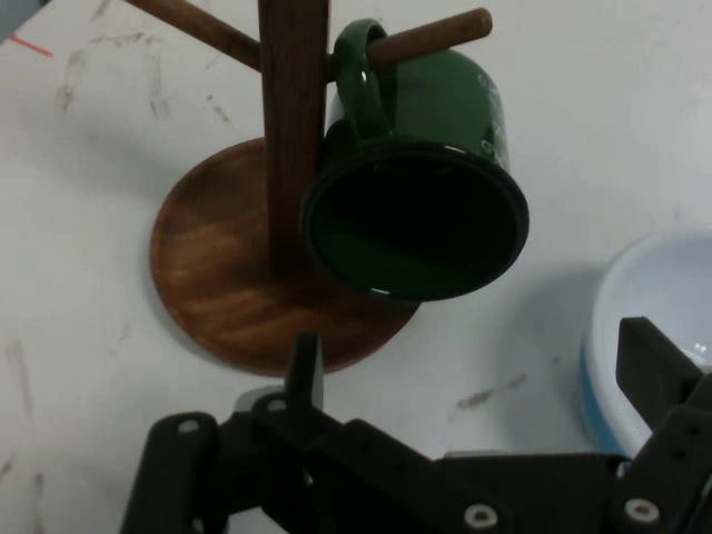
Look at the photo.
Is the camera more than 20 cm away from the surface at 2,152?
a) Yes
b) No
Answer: a) Yes
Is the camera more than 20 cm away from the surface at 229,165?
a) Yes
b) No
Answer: a) Yes
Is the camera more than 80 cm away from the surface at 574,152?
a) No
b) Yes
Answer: a) No
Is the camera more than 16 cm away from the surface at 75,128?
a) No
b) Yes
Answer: b) Yes
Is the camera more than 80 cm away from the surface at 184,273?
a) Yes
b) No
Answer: b) No
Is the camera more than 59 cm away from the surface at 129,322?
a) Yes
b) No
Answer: b) No
